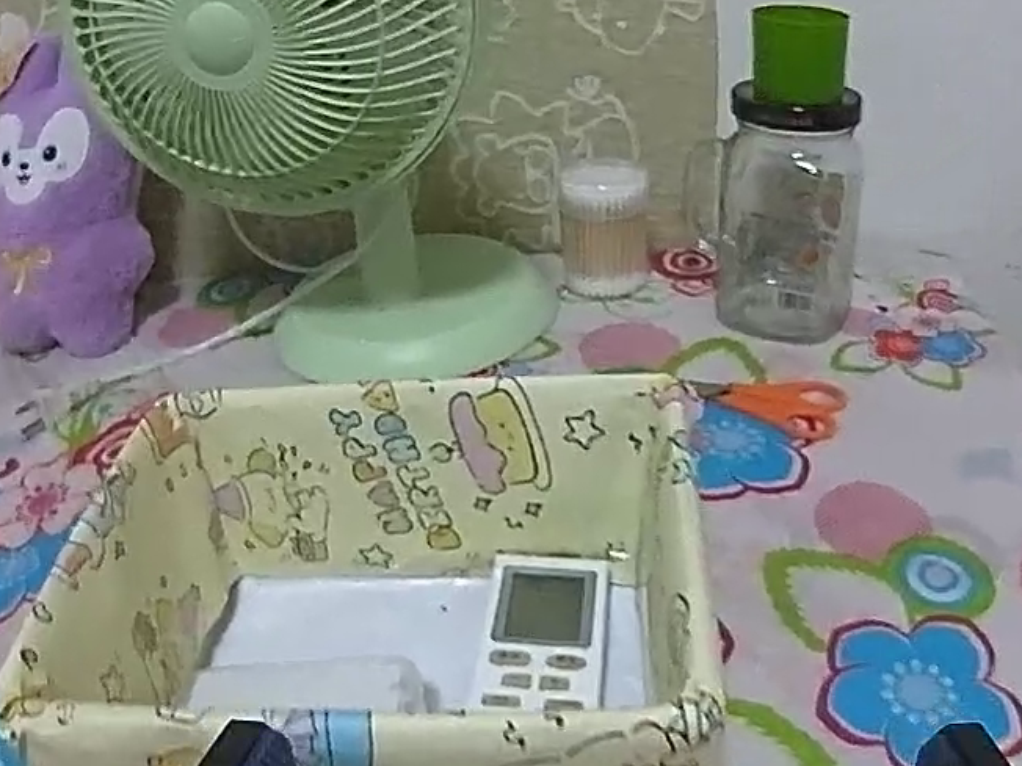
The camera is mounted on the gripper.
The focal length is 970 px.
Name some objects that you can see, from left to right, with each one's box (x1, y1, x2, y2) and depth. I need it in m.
white remote control: [466, 555, 610, 713]; 0.334 m
orange scissors: [696, 381, 845, 445]; 0.489 m
glass jar: [716, 83, 862, 343]; 0.489 m

